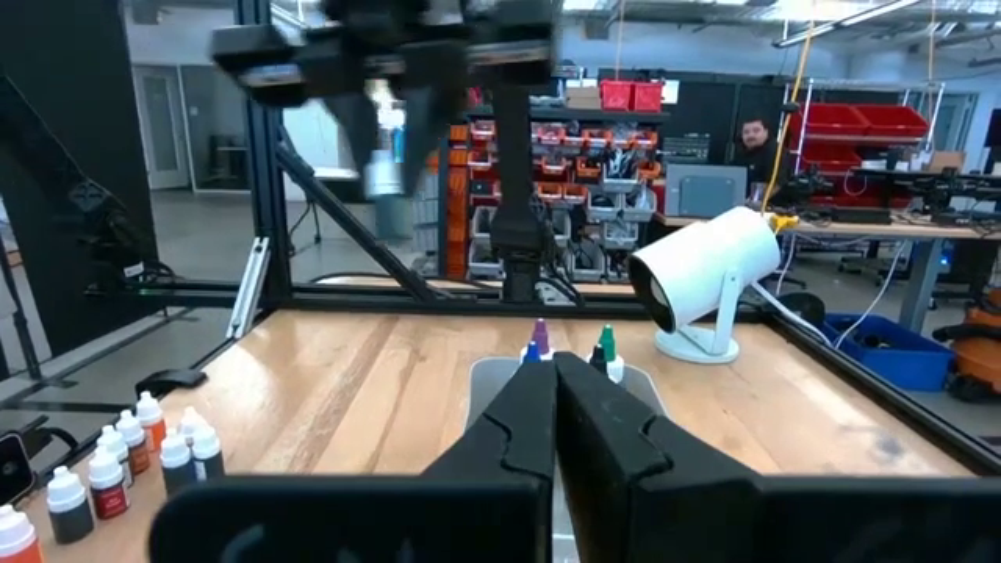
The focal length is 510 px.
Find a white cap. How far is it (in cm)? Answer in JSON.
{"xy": [68, 494], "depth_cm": 31.5}
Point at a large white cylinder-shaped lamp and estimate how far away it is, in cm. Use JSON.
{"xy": [693, 271], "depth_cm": 57.8}
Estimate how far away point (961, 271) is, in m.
3.165
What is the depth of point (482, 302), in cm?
75.2
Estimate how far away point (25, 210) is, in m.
2.028
